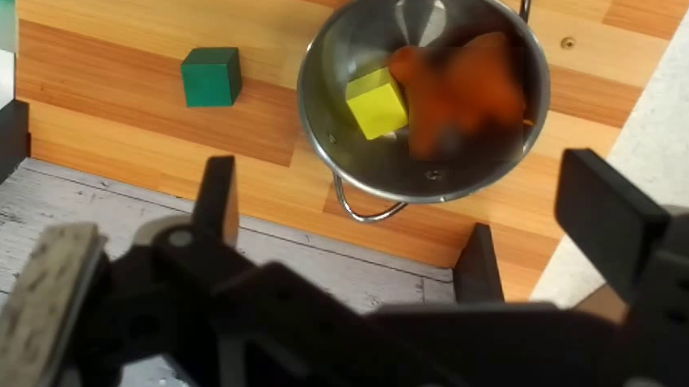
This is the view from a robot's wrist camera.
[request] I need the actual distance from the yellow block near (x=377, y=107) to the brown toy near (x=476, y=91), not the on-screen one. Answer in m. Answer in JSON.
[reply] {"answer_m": 0.056}
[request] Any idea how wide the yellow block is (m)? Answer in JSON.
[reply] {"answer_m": 0.030}
